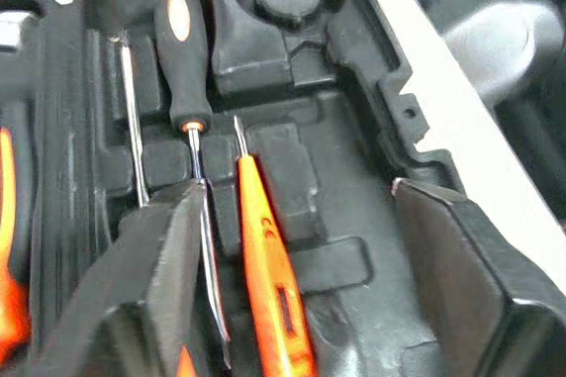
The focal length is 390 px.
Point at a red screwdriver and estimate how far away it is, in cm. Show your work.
Location: (269, 290)
Endpoints: (244, 263), (288, 255)
Size in pixels = sqrt((288 - 244)^2 + (263 - 255)^2) = 45 px
Real size: about 1.6 cm
Distance = focal length * real size / size in pixels = 390 * 1.6 / 45 = 13.9 cm
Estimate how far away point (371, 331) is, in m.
0.145
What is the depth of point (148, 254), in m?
0.088
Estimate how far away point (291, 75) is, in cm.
17.8
